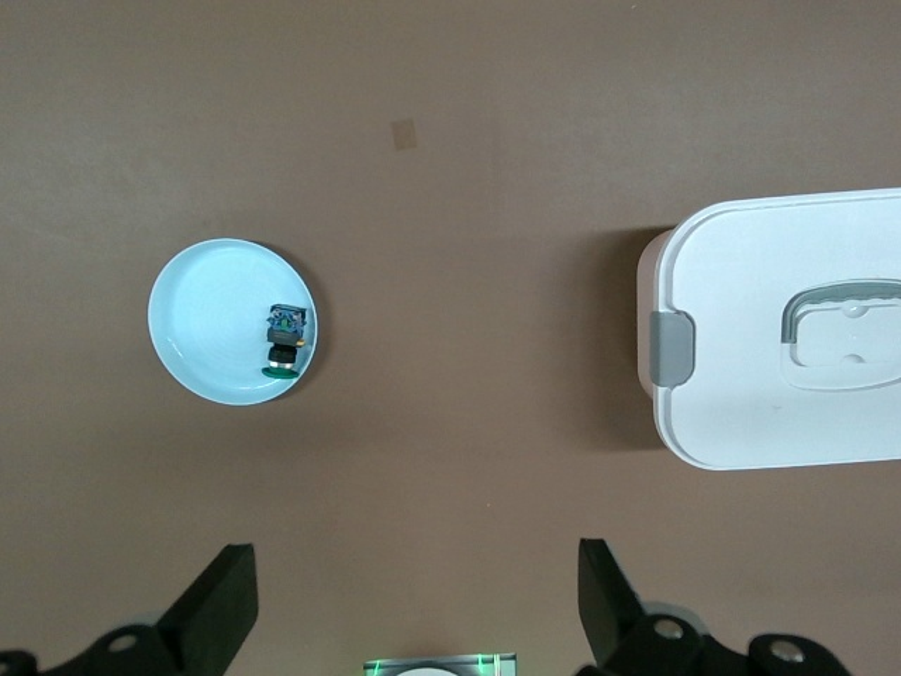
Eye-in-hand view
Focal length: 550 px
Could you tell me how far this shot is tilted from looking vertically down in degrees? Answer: 11 deg
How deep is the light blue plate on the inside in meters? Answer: 0.015m
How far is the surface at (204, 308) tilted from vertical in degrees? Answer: 88 deg
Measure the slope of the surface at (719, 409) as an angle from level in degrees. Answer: 1 deg
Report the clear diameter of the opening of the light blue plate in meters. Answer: 0.172m
